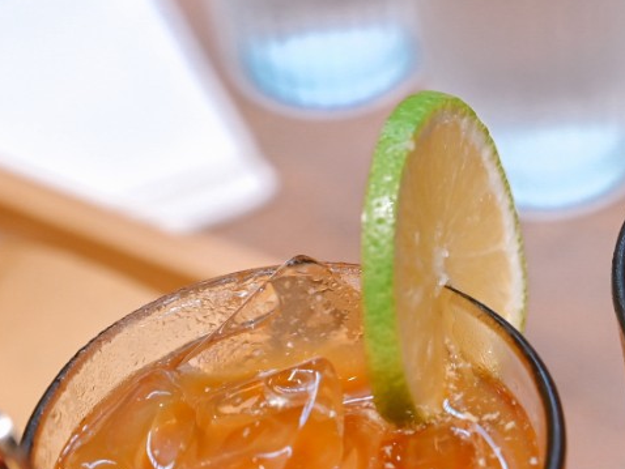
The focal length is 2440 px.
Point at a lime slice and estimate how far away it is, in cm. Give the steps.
Position in the image: (430, 247)
Edge pixels: (407, 422), (451, 97)
Apparent size = √((451 − 407)² + (422 − 97)²) = 328 px
True size ≈ 5.0 cm
Depth = focal length × true size / apparent size = 2440 × 5.0 / 328 = 37.2 cm
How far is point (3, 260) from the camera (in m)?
0.567
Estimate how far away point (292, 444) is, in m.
0.376
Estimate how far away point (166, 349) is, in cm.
39.2
